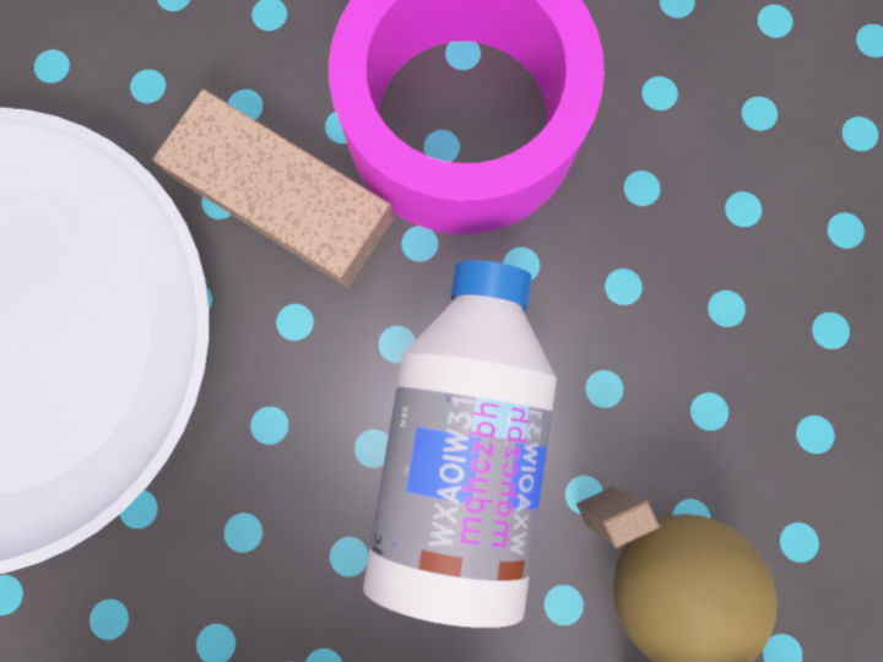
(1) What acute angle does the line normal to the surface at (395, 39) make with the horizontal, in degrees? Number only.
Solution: 0
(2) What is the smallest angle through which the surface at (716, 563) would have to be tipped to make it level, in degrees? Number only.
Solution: 35
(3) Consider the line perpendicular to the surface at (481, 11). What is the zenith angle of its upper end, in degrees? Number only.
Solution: 90
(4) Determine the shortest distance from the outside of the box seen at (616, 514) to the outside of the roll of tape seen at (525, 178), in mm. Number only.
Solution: 119
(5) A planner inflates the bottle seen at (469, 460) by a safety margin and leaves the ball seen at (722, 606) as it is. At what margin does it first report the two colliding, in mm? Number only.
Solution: 33
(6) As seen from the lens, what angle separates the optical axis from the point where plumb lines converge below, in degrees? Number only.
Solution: 7
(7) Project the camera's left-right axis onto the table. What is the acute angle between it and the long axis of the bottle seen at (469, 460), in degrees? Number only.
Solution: 81
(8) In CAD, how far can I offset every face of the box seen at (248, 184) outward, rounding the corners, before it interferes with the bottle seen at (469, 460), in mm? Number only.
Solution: 37
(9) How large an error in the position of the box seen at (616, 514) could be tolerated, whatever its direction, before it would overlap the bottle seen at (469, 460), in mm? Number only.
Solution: 19
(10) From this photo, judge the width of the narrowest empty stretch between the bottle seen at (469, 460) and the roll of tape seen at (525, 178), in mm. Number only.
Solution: 20
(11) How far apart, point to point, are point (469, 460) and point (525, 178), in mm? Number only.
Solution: 105
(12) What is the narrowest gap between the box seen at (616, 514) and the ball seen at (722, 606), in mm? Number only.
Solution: 5
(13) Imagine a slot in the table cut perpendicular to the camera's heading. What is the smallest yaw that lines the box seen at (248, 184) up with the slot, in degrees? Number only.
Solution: 32
